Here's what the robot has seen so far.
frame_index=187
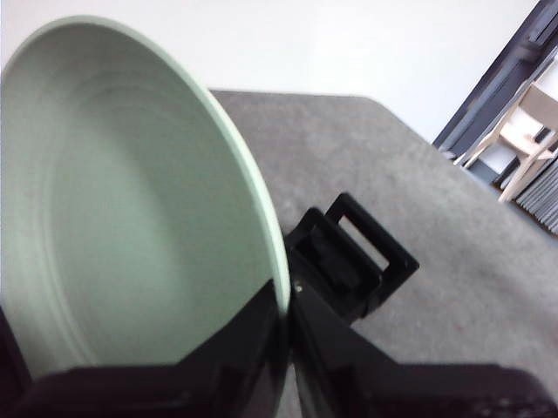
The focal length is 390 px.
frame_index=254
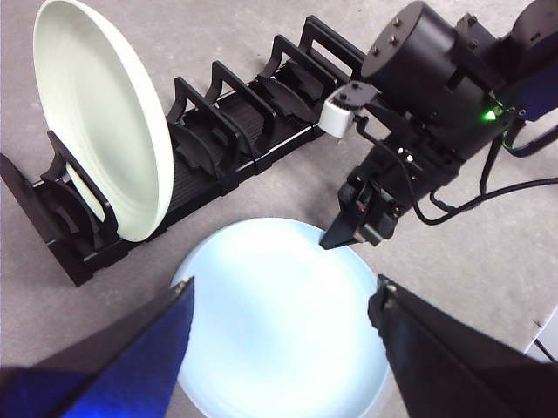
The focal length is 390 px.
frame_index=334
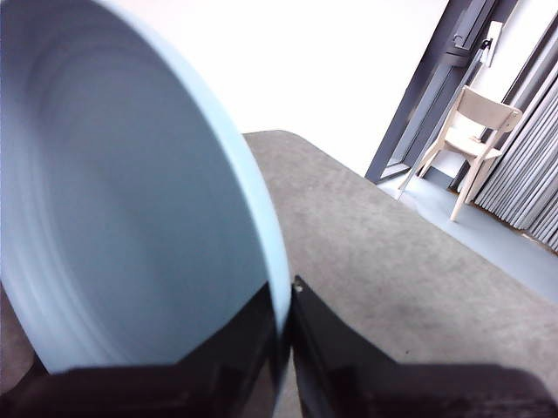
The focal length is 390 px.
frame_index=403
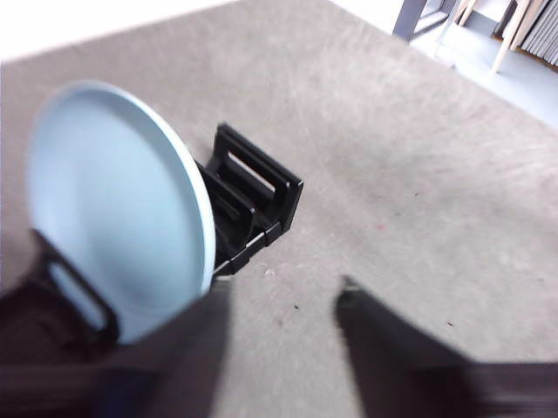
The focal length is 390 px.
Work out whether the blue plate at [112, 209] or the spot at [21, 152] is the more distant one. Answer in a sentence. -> The spot at [21, 152] is deeper.
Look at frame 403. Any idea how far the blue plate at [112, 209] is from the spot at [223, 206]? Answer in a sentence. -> They're about 5.3in apart.
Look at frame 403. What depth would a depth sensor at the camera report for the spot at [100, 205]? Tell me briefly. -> Maybe 12.9in.
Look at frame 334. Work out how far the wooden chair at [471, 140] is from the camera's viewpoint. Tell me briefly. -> About 112.0in from the camera.
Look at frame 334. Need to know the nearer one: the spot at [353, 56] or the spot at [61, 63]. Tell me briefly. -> Looks like the spot at [61, 63].
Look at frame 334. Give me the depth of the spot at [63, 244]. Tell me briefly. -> Estimated at 7.8in.
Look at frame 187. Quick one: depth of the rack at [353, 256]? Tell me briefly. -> Around 15.6in.
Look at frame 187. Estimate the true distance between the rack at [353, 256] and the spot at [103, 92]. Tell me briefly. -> About 11.3in.
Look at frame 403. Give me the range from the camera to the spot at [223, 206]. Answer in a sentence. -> The camera is 17.1in from the spot at [223, 206].
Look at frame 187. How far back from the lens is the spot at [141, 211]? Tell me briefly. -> 7.1in, roughly.
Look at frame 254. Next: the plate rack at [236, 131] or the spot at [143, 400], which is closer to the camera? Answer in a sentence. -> The spot at [143, 400] is closer to the camera.
